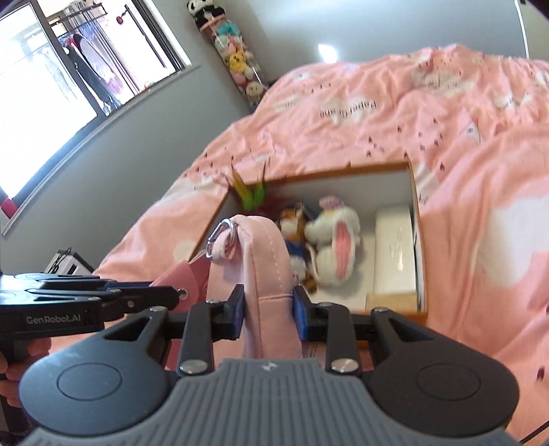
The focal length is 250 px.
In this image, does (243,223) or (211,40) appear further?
(211,40)

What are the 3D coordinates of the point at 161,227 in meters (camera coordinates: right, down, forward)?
(-0.230, -0.008, 0.510)

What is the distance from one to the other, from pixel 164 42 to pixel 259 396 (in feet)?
8.109

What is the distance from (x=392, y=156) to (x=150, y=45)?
8.032 feet

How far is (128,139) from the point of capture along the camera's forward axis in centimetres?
143.2

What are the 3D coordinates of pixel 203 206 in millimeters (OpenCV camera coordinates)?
(-144, -54, 547)

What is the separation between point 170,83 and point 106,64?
36.98 inches

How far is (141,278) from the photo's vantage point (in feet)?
1.308

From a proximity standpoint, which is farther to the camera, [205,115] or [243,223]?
[205,115]

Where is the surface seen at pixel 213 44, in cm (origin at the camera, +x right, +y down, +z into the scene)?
(-52.9, -174.2, 188.8)

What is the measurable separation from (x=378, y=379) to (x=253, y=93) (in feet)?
8.125

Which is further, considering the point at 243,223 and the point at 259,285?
the point at 243,223

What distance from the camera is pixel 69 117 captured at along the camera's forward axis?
116.6cm

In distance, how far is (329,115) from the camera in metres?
0.681

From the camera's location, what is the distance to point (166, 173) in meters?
1.692

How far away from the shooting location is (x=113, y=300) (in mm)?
127

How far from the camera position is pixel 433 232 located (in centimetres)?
32.6

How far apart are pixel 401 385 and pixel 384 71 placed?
88.3 cm

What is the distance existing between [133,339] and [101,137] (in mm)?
1689

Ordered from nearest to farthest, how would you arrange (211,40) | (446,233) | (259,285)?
(259,285), (446,233), (211,40)

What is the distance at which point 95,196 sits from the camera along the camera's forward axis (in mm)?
1283

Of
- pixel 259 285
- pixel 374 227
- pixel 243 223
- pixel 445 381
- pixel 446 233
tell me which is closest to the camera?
pixel 445 381

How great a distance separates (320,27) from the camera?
1613 millimetres
